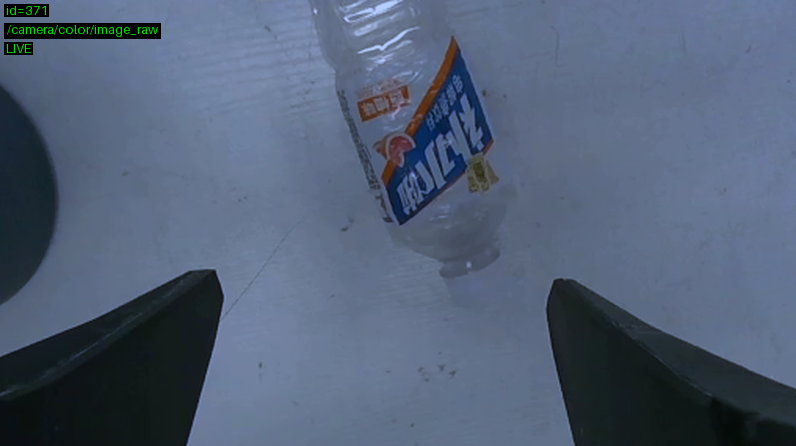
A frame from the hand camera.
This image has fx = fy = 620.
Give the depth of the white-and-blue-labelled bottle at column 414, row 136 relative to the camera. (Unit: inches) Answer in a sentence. The white-and-blue-labelled bottle at column 414, row 136 lies at roughly 10.7 in from the camera.
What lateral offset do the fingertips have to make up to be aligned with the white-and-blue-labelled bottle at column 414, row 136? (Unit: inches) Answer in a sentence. The left/right displacement of the white-and-blue-labelled bottle at column 414, row 136 relative to the tool tip is 0.3 in to the right.
